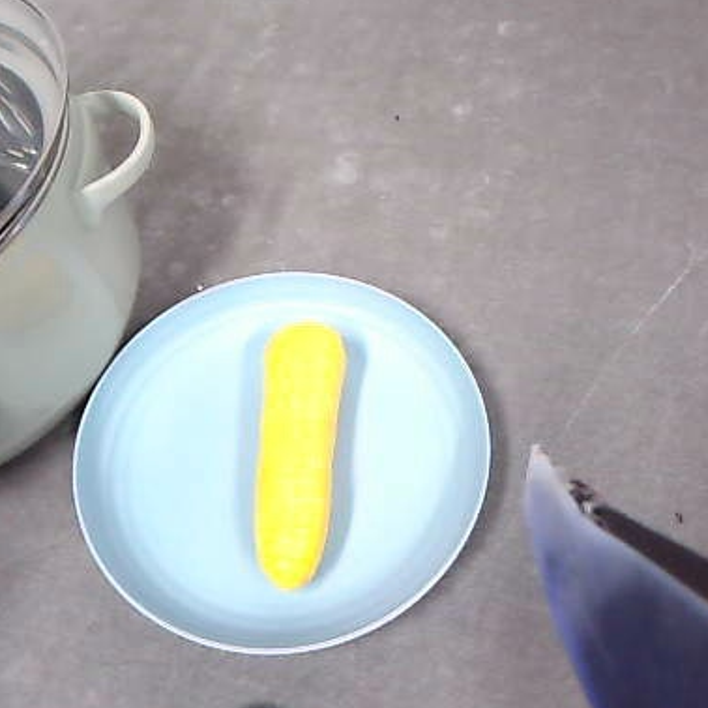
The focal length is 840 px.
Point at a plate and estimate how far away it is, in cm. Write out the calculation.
Pixel: (169, 427)
Endpoints: (75, 463), (487, 463)
Size in pixels = 487 − 75 = 412 px
True size ≈ 19.7 cm
Depth = focal length × true size ÷ size in pixels = 840 × 19.7 ÷ 412 = 40.2 cm
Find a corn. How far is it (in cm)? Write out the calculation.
Pixel: (306, 356)
Endpoints: (289, 589), (307, 322)
Size in pixels = √((307 − 289)² + (589 − 322)²) = 268 px
True size ≈ 12.9 cm
Depth = focal length × true size ÷ size in pixels = 840 × 12.9 ÷ 268 = 40.4 cm
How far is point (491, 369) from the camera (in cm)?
43.3
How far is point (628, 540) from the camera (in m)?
0.11
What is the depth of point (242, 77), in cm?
60.2
